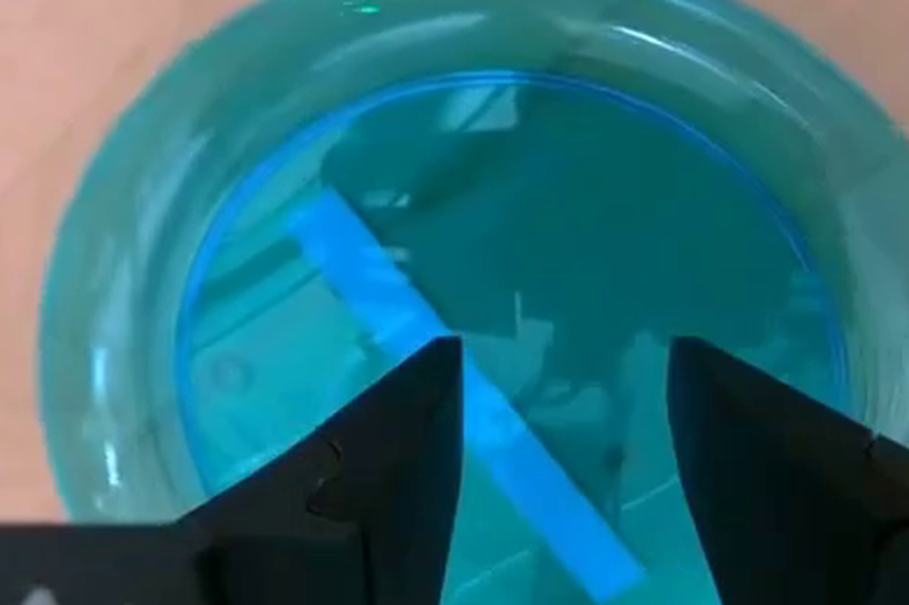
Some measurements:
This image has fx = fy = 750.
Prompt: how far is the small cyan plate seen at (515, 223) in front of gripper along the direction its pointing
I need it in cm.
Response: 2.4

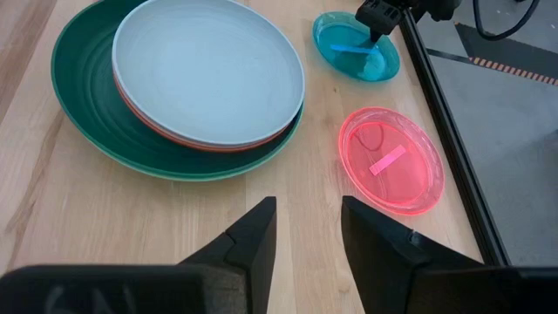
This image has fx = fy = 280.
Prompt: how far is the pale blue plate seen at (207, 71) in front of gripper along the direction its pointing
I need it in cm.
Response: 22.0

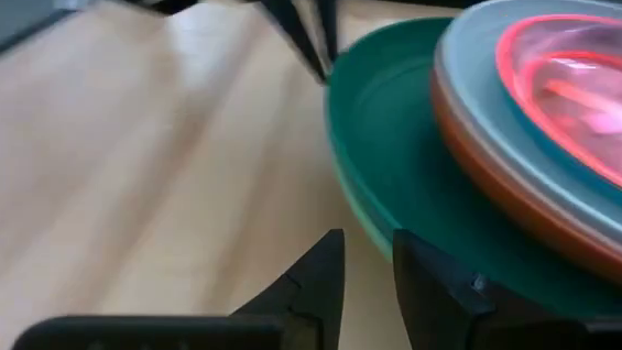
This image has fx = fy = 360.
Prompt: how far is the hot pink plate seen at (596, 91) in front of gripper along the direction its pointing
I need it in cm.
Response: 8.1

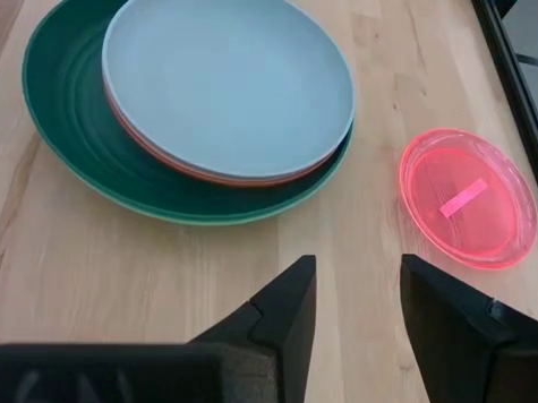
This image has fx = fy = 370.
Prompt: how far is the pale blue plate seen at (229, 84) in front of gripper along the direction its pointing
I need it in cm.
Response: 21.9

